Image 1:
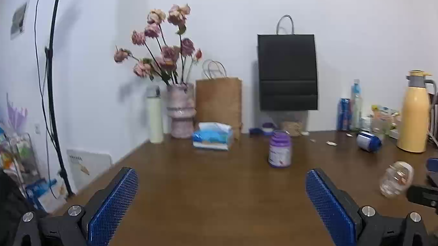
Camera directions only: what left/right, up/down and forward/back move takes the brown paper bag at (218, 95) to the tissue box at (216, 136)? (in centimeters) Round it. 0 centimetres to the left, then 16 centimetres down, then 16 centimetres back
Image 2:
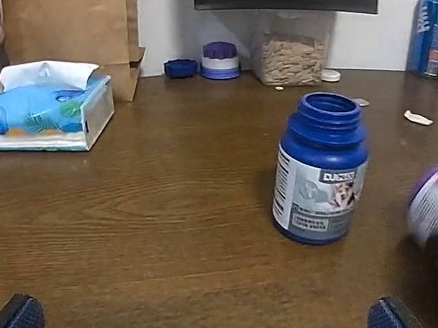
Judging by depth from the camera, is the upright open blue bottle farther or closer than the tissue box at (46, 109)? Closer
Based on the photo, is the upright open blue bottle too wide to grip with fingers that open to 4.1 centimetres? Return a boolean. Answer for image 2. True
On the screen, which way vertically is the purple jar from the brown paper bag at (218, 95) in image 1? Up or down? Down
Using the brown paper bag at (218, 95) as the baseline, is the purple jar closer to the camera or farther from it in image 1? Closer
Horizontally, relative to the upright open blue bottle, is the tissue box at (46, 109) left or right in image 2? Left
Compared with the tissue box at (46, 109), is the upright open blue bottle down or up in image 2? Down
